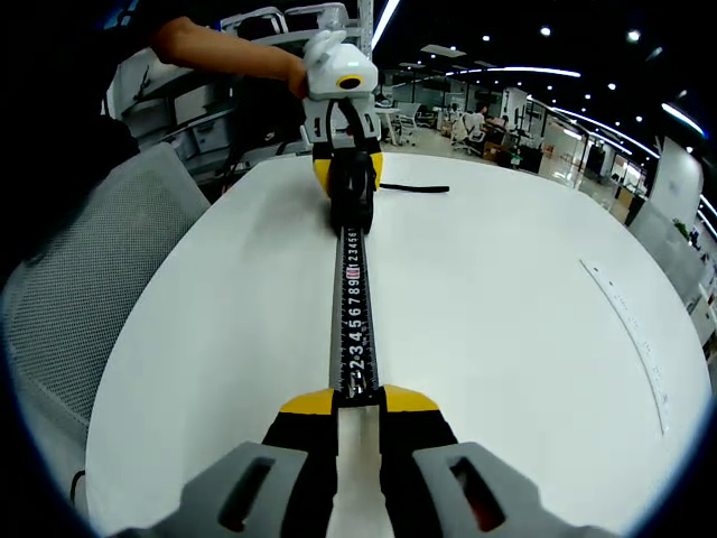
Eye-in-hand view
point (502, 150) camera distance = 3.496 meters
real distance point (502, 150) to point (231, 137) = 4.511 meters
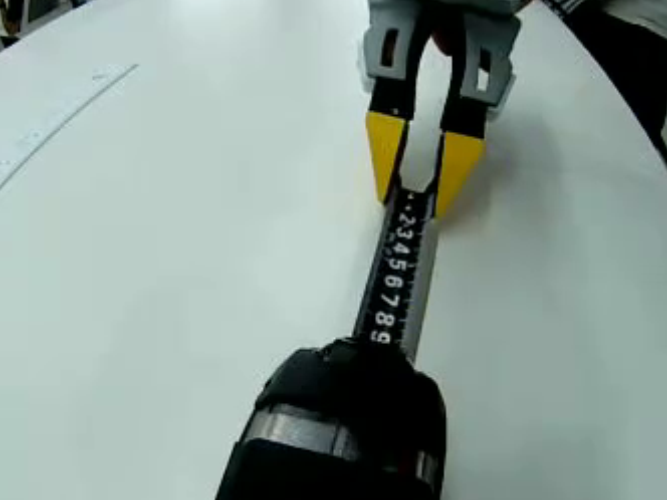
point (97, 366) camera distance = 0.177 meters
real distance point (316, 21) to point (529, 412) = 0.533 meters
